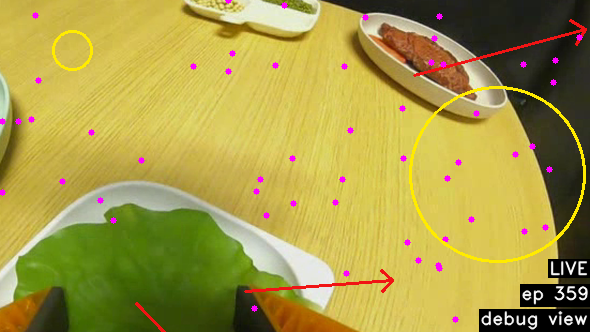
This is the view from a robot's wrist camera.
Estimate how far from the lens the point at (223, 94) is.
~273 millimetres
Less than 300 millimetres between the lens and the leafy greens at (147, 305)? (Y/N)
Y
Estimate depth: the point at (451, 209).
~261 millimetres
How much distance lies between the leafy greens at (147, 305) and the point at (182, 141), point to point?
~135 millimetres
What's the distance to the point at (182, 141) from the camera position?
~227 millimetres
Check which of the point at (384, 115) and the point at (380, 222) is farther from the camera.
the point at (384, 115)
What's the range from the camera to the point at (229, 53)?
~324 millimetres
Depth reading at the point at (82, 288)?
~120 millimetres
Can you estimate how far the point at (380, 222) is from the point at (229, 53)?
~225 millimetres
